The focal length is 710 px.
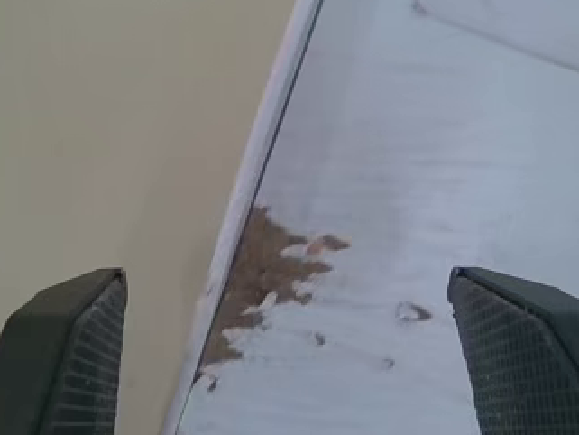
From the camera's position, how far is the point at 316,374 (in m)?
0.132

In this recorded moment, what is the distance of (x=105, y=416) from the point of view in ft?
0.266

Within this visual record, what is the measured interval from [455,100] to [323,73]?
0.084 ft

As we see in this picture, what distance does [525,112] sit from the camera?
0.140 meters

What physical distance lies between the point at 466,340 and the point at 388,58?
0.056 metres

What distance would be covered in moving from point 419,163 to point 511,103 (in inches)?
0.84

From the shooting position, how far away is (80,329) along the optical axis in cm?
7.5

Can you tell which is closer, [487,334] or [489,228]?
[487,334]

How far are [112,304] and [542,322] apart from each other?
0.169 ft

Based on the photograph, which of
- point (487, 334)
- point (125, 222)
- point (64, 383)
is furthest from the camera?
point (125, 222)

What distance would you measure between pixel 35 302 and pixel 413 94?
8.4 centimetres

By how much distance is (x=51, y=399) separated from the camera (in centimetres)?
6.5

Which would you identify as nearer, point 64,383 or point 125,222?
point 64,383

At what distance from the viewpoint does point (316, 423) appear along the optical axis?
0.131 metres

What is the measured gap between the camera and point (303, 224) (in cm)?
13.3

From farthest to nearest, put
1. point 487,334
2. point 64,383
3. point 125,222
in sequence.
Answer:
point 125,222 > point 487,334 > point 64,383

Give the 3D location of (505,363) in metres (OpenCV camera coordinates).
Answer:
(0.026, 0.017, 0.087)

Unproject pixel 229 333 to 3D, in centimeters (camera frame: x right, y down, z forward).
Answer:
(-1.1, 2.1, 13.1)

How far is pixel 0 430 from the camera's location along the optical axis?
0.062 m

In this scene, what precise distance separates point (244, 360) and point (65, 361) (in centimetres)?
6.4

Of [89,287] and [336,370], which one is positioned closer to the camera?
[89,287]

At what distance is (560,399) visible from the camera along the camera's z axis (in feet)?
0.240

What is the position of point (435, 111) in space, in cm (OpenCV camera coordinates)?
(2.7, -2.0, 13.7)
